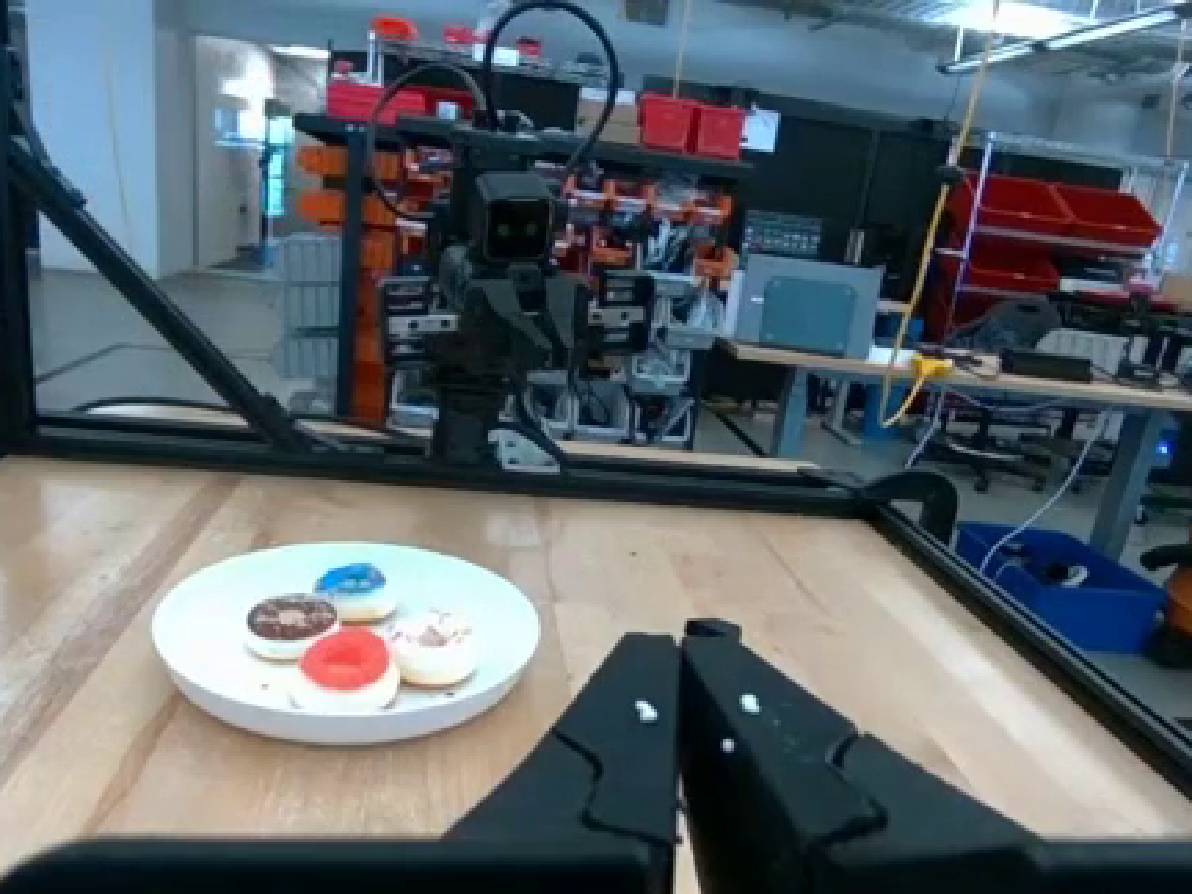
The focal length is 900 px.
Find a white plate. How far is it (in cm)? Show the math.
Position in the image: (235, 685)
Endpoints: (155, 644), (536, 644)
Span in the image = 536 − 155 = 381 px
True span ≈ 18.6 cm
Depth = focal length × true span ÷ span in the image = 900 × 18.6 ÷ 381 = 43.9 cm
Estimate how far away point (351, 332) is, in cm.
290.8
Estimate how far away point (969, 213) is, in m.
3.242
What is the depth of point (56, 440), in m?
0.726
